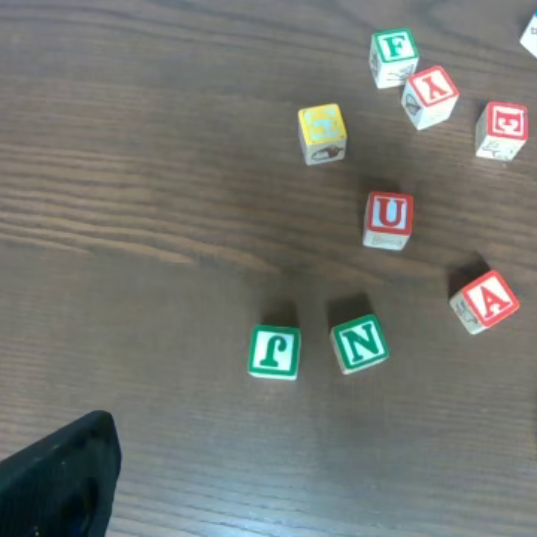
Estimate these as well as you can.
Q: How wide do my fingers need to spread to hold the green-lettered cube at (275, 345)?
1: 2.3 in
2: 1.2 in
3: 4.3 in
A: 2
